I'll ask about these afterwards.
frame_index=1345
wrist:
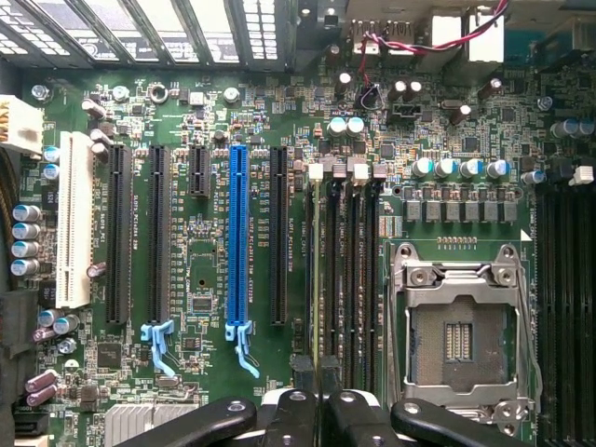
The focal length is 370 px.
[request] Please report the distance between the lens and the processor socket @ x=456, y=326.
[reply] Maybe 19.3 cm.
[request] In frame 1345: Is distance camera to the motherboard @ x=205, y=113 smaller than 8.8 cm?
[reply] No.
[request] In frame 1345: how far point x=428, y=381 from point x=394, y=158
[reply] I get 11.9 cm.
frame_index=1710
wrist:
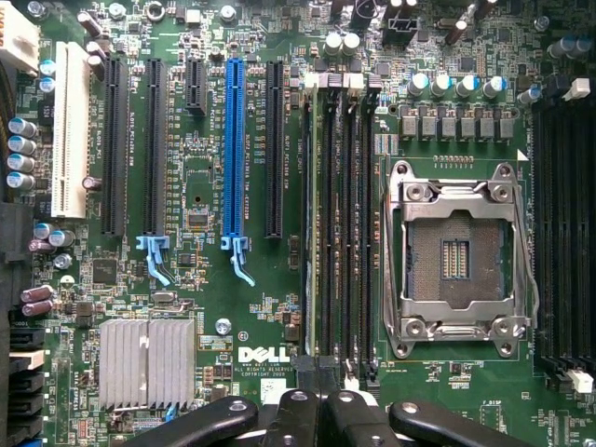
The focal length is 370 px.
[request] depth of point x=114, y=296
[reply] Looks like 18.9 cm.
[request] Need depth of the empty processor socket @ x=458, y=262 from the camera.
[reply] Around 19.3 cm.
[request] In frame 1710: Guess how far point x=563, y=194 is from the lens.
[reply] It's roughly 19.6 cm from the lens.
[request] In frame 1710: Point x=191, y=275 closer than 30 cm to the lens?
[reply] Yes.
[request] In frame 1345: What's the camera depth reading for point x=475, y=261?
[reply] Roughly 19.7 cm from the viewpoint.
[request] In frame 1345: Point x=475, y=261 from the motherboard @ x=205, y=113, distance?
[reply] About 16.5 cm, straight-line.
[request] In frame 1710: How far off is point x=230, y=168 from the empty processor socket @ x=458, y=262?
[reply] About 12.9 cm apart.
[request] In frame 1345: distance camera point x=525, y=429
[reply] The camera is 19.5 cm from point x=525, y=429.
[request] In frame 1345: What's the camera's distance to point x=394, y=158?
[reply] Point x=394, y=158 sits about 19.8 cm away.
